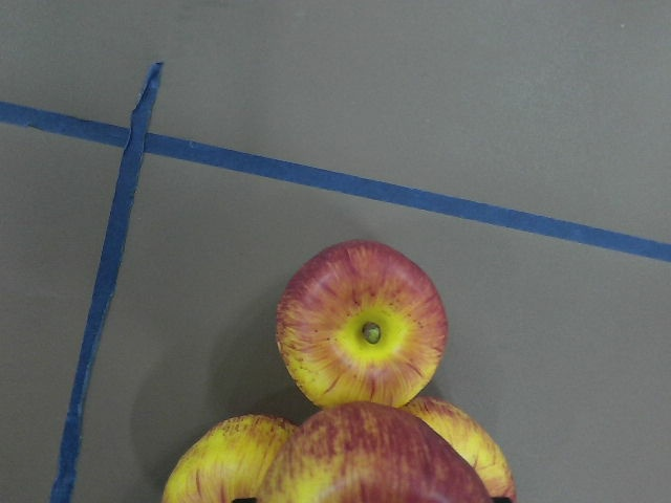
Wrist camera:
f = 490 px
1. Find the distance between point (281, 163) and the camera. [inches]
Somewhere near 9.3 inches.
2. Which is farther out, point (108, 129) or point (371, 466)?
It would be point (108, 129).
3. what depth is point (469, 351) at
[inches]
About 9.7 inches.
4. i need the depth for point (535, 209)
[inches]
It's 9.9 inches away.
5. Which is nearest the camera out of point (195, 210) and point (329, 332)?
point (329, 332)
